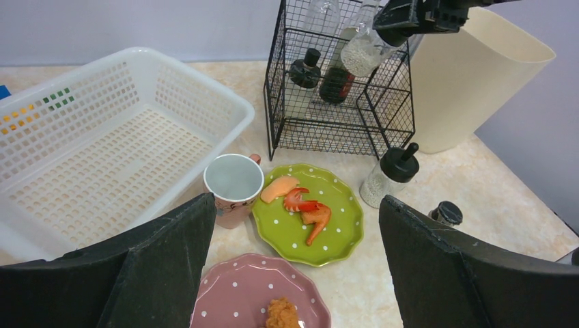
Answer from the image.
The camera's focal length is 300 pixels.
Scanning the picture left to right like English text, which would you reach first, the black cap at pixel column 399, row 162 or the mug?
the mug
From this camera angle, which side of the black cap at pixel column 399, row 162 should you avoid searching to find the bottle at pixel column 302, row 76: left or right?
right
